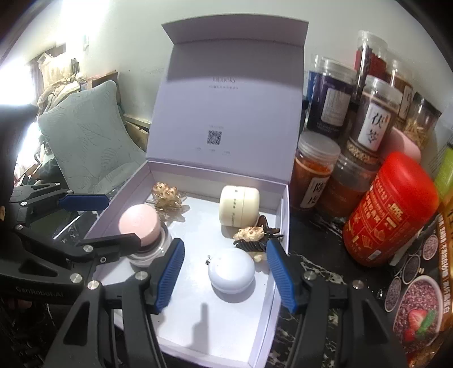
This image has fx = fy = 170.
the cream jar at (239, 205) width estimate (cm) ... 4.8
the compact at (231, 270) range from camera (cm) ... 16.3
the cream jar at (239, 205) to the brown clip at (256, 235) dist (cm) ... 4.4
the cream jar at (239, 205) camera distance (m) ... 0.205
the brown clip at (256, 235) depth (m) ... 0.175
